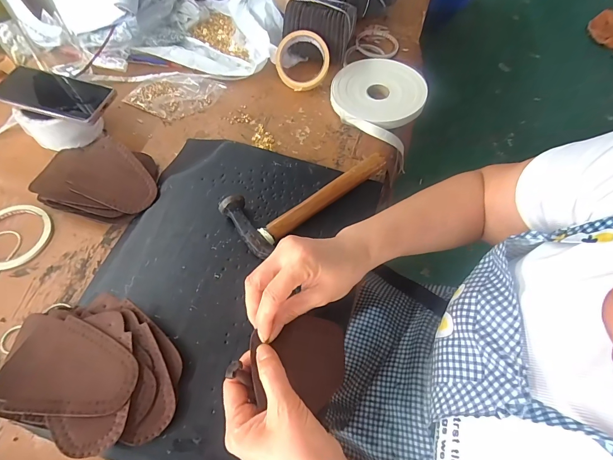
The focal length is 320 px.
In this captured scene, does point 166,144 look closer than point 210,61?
Yes

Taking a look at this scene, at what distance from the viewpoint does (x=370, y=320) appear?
0.503m

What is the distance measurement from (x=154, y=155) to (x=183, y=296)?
25.3 cm

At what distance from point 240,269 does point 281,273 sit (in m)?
0.142

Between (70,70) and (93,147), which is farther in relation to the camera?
(70,70)

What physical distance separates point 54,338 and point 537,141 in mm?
1858

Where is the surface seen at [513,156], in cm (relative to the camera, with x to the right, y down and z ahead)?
(93.9, -33.6, 147.5)

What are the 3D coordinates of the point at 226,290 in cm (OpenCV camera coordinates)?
(-9.8, 7.3, 39.7)

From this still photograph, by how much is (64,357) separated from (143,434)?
4.36 inches

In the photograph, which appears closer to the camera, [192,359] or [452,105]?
[192,359]

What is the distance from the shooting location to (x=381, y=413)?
420 mm

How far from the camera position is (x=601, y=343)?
0.210 m

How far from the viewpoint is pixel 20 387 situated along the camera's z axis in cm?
30.9

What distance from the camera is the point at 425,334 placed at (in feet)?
1.458

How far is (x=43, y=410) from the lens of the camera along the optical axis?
0.302 metres

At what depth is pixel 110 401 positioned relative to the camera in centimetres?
31.3

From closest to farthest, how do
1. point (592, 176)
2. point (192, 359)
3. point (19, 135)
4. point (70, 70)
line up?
1. point (592, 176)
2. point (192, 359)
3. point (19, 135)
4. point (70, 70)

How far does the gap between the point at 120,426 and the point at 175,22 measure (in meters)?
0.686

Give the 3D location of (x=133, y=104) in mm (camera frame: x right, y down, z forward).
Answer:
(-296, -215, 555)

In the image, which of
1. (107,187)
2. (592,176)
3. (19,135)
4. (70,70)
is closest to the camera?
(592,176)

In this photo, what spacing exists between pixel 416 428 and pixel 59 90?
0.776 meters

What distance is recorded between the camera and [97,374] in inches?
12.65

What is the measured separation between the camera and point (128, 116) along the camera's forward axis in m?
0.550
